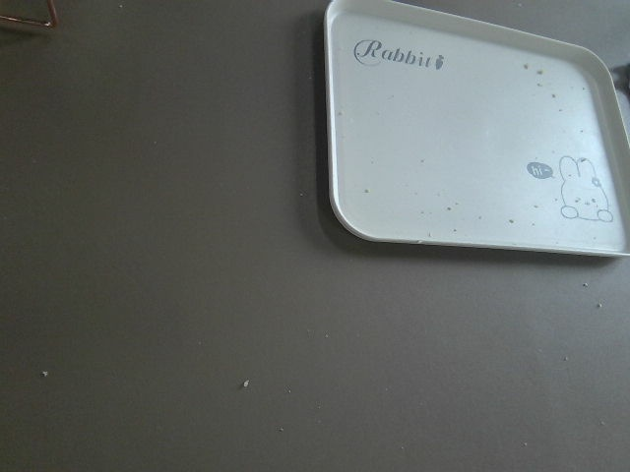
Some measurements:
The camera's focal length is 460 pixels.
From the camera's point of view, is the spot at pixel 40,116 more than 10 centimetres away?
yep
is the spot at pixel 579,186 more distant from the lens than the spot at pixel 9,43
yep
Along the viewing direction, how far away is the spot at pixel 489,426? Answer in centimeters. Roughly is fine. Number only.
32
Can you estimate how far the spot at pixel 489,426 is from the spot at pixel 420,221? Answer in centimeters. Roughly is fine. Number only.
15
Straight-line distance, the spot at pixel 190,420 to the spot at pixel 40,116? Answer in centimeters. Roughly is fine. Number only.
21
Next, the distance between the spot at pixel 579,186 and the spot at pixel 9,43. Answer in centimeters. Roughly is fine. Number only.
47
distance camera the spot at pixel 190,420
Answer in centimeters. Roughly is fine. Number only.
27
